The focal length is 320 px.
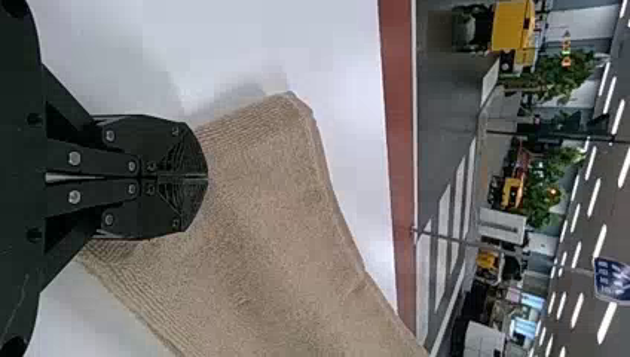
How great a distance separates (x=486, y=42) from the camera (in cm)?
405.8

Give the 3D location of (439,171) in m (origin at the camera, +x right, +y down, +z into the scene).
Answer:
(1.607, -0.070, 4.170)

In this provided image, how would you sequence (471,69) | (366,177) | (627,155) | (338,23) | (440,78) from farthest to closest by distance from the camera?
(627,155) → (471,69) → (440,78) → (366,177) → (338,23)

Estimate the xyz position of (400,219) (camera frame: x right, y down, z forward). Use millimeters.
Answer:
(833, 413, 3145)

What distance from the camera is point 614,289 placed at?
2.401 m

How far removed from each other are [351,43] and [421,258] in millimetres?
4086

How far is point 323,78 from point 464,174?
5922mm

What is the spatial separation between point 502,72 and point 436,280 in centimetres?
548.2

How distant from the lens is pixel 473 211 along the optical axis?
6847 mm

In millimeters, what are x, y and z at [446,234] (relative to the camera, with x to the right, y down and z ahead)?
(2104, 915, 5143)

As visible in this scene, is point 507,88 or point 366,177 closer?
point 366,177

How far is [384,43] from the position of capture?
2257mm

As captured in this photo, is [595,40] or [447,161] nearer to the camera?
[447,161]

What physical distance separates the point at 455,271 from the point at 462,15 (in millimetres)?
4757

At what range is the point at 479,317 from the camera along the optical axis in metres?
7.997

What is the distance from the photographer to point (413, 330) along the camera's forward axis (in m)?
4.341

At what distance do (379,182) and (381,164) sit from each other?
0.088 ft

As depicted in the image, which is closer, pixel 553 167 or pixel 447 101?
pixel 447 101

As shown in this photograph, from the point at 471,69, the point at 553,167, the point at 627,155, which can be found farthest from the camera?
the point at 553,167

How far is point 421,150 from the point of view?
3.369 metres

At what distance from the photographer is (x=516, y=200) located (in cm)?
805.8

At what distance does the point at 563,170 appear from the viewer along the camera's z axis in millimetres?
11476

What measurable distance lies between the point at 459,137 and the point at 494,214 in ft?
9.235
